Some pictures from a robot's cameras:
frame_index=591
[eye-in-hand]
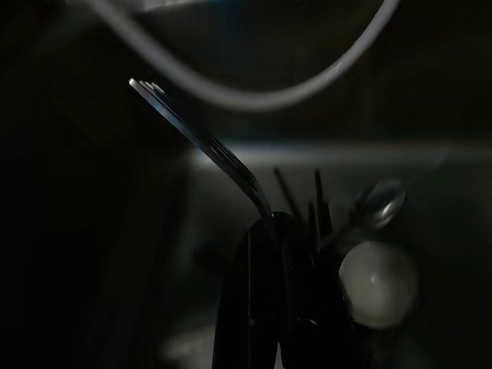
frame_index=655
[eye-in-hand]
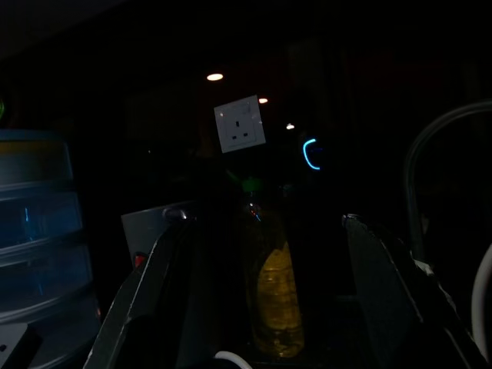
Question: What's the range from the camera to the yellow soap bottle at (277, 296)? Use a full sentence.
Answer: The z-distance from the camera to the yellow soap bottle at (277, 296) is 46.0 centimeters.

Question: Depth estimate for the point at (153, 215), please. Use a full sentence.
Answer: From where the picture was taken, the point at (153, 215) is about 44.7 centimeters away.

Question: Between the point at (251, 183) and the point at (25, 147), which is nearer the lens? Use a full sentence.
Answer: The point at (25, 147) and the point at (251, 183) differ in depth, and the closer of them is the point at (251, 183).

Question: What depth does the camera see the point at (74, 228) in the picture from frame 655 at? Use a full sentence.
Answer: The estimated depth of the point at (74, 228) in the picture from frame 655 from the camera is 57.8 centimeters.

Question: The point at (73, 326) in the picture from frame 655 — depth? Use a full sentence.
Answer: Relative to the camera, the point at (73, 326) in the picture from frame 655 sits at a depth of 54.2 centimeters.

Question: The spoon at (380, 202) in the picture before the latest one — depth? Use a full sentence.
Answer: The distance between the lens and the spoon at (380, 202) in the picture before the latest one is 31.5 centimeters.

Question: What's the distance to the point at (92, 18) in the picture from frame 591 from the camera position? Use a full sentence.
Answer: By my estimate, the point at (92, 18) in the picture from frame 591 is 25.2 centimeters from the camera.

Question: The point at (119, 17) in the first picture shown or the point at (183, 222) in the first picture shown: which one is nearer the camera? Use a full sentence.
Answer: Looking at the point at (119, 17) in the first picture shown and the point at (183, 222) in the first picture shown, what sits nearer the lens is the point at (119, 17) in the first picture shown.

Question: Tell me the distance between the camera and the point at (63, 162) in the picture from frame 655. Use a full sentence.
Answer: In camera coordinates, the point at (63, 162) in the picture from frame 655 has a depth of 57.8 centimeters.

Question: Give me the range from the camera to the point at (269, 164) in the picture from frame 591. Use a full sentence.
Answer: The distance from the camera to the point at (269, 164) in the picture from frame 591 is 35.0 centimeters.

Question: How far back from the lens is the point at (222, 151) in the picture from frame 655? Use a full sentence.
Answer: The point at (222, 151) in the picture from frame 655 is at a depth of 54.1 centimeters.

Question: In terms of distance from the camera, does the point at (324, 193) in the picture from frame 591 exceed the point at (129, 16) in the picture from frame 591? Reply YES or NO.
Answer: YES.

